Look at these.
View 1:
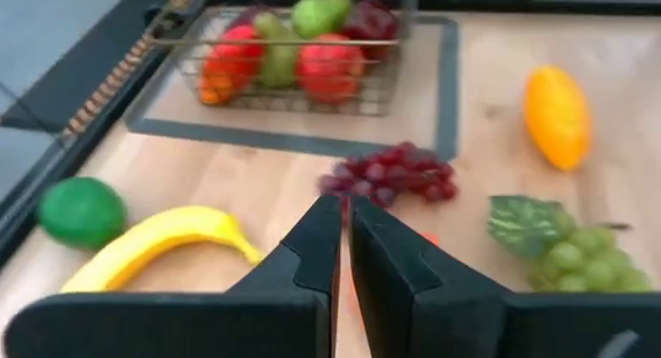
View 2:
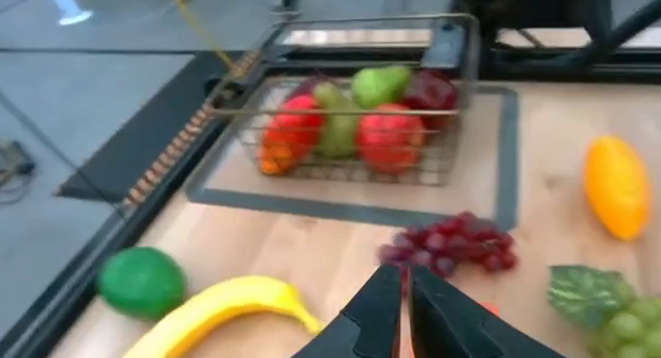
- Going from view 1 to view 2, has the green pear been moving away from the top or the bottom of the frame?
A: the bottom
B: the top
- B
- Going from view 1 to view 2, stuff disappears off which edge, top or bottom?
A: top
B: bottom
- B
